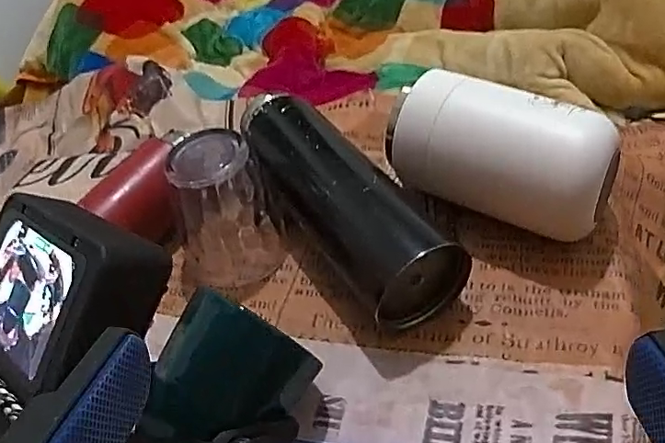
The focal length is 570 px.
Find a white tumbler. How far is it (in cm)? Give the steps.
Position in the image: (504, 153)
Edge pixels: (390, 119), (610, 186)
Size in the image = sqrt((610 - 390)**2 + (186 - 119)**2) = 230 px
True size ~ 14.2 cm
Depth = focal length * true size / size in the image = 570 * 14.2 / 230 = 35.2 cm
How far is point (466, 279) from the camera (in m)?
0.318
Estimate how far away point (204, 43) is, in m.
0.843
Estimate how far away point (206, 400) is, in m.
0.235
